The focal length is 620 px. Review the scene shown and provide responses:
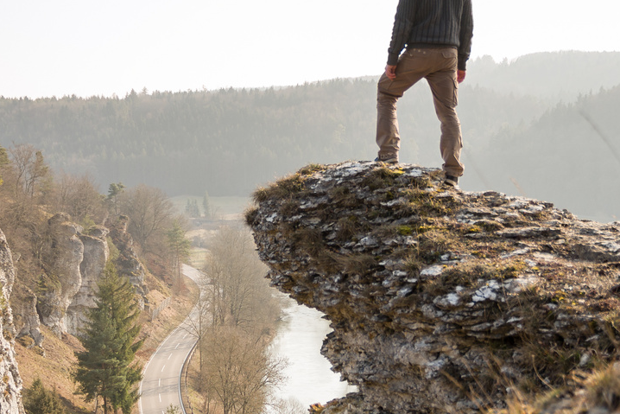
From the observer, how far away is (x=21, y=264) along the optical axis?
124ft

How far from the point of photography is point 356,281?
22.0 feet

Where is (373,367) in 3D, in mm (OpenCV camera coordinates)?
(641, 1722, 6865)

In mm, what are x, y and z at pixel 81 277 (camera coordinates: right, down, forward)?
(-17104, 5192, 44429)

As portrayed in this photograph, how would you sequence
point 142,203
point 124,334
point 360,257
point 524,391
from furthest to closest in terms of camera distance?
point 142,203
point 124,334
point 360,257
point 524,391

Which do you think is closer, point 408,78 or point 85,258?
point 408,78

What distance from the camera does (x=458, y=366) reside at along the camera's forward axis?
5792 millimetres

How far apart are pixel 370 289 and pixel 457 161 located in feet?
6.55

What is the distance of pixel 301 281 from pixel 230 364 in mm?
29327

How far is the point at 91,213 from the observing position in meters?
53.8

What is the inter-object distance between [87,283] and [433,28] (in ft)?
143

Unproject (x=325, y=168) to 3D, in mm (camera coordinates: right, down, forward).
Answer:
(166, -512, 8072)

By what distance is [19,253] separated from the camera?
38.7 metres

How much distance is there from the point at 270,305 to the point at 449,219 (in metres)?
47.6

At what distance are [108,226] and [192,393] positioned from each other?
2180cm

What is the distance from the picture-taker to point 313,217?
24.1ft

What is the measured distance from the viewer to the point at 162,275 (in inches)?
2485

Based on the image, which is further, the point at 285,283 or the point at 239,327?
the point at 239,327

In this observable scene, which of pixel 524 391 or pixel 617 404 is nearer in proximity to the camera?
pixel 617 404

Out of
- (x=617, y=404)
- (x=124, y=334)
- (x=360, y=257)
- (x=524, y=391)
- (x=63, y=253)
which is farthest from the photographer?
(x=63, y=253)

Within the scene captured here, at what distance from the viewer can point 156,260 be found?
208 feet

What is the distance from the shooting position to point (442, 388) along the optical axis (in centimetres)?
606

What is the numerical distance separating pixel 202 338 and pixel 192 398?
432cm
